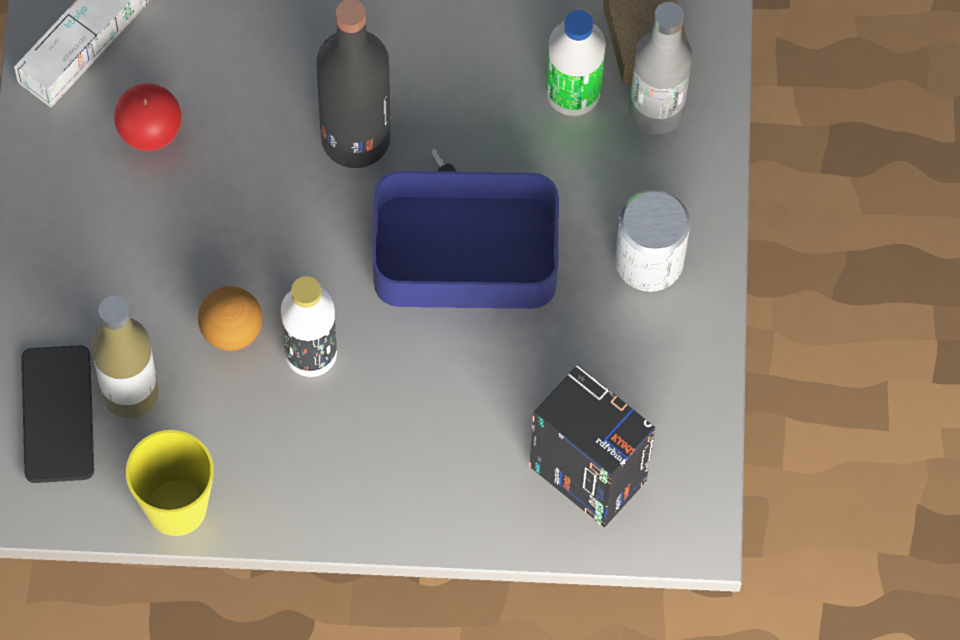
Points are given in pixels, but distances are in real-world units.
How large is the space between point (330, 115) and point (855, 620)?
1034 mm

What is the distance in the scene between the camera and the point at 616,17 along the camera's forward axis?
13.619ft

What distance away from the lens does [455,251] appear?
4.090 m

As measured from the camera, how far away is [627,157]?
13.575 feet

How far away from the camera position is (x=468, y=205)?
4.111m

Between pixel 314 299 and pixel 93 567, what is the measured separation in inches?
34.30

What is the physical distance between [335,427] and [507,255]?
0.267 metres

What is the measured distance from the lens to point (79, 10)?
4.147m

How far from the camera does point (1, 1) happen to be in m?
4.918

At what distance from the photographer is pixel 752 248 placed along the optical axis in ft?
15.759

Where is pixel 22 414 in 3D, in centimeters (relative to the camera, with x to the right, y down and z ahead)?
(-48.2, 10.0, 401.8)

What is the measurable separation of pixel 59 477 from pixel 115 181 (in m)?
0.345

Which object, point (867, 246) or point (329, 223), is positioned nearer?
point (329, 223)

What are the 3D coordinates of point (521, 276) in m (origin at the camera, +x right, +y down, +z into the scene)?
(0.044, -0.047, 4.081)

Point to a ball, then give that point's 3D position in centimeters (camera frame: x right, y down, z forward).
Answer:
(230, 318), at (-26.1, -0.2, 399.1)

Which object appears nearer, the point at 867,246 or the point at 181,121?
the point at 181,121

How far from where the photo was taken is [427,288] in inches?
158.27
